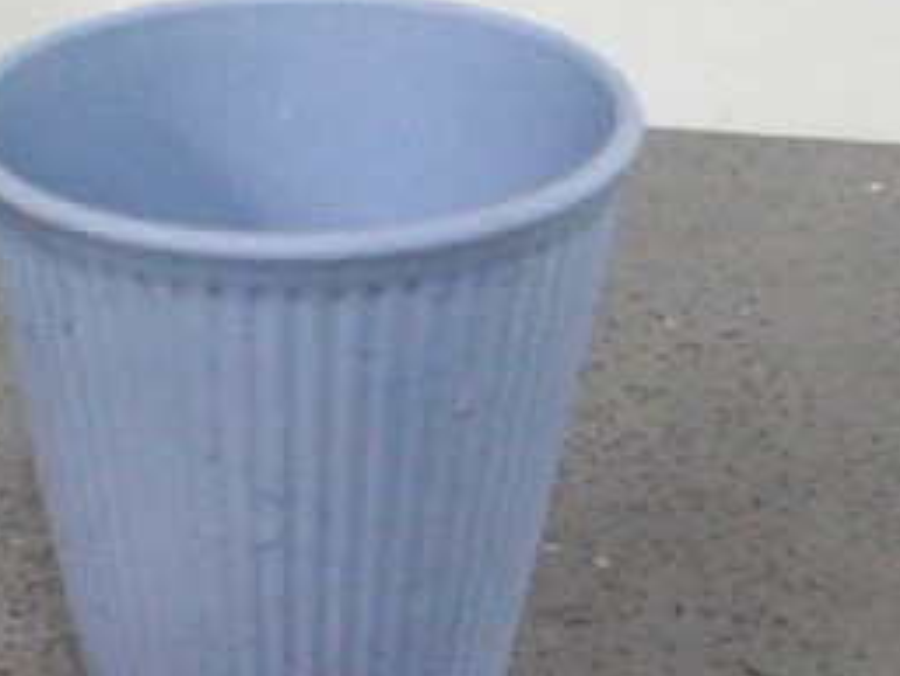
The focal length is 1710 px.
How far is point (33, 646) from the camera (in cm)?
28.9
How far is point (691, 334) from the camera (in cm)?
37.5
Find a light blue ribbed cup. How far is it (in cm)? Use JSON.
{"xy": [281, 404], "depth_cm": 17.6}
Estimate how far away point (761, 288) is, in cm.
39.0
